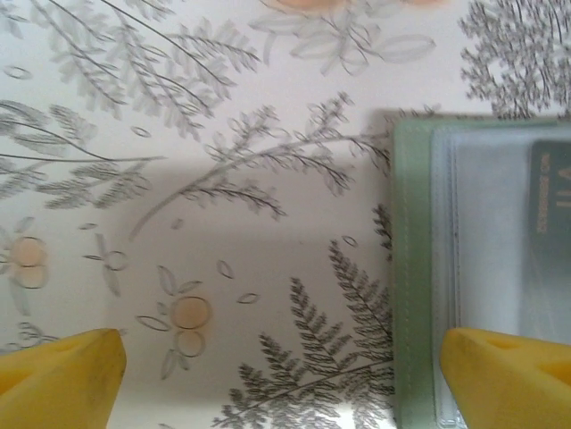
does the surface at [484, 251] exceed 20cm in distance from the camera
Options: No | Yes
No

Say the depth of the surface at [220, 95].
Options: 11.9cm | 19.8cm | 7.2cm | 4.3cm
11.9cm

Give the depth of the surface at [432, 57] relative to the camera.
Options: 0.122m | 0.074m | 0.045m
0.122m

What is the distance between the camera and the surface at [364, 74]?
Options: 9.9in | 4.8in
4.8in

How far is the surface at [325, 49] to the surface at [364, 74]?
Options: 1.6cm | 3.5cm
1.6cm

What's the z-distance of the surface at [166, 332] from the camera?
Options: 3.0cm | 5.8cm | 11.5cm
11.5cm

